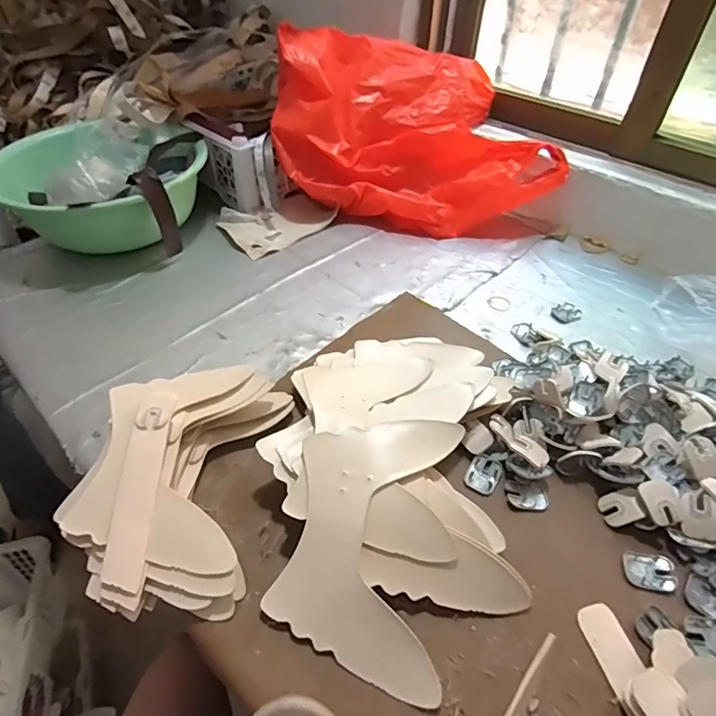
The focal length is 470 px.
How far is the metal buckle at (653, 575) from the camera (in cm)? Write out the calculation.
Endpoints: (622, 569), (676, 576)
True size ≈ 4.7 cm
Size in the image = sqrt((676 - 622)^2 + (576 - 569)^2) = 54 px
Distance = focal length * true size / size in the image = 470 * 4.7 / 54 = 40.9 cm
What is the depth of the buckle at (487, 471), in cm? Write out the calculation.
Endpoints: (505, 452), (482, 495)
True size ≈ 5.0 cm
Size in the image = sqrt((505 - 482)^2 + (495 - 452)^2) = 49 px
Distance = focal length * true size / size in the image = 470 * 5.0 / 49 = 48.0 cm
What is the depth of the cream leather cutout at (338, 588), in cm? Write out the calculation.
Endpoints: (435, 421), (412, 706)
True size ≈ 24.0 cm
Size in the image = sqrt((435 - 412)^2 + (706 - 421)^2) = 286 px
Distance = focal length * true size / size in the image = 470 * 24.0 / 286 = 39.4 cm
